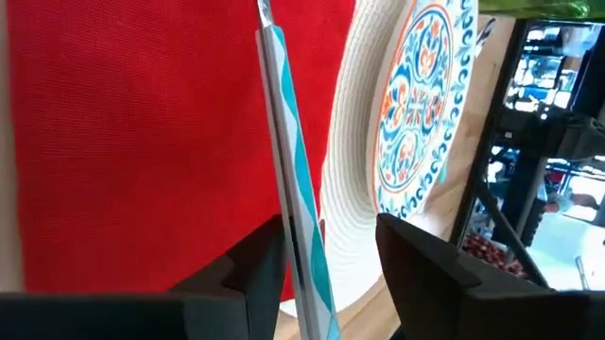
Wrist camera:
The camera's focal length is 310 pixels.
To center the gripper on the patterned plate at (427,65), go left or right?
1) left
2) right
2)
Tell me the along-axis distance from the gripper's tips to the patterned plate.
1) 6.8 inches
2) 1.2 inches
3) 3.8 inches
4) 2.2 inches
1)
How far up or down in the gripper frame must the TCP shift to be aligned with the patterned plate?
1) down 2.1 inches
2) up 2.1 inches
2)
